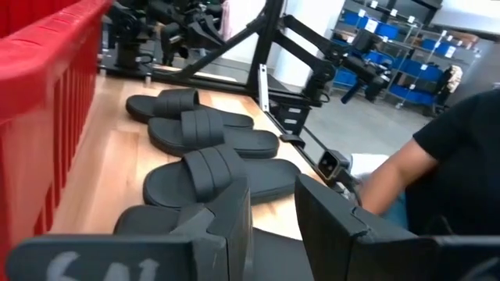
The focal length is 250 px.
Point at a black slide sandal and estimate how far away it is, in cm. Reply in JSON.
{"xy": [181, 186], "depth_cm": 33.3}
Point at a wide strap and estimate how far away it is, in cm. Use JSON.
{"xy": [176, 101], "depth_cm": 49.0}
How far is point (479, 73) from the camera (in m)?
4.377
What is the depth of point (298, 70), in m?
4.141
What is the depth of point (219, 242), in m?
0.054
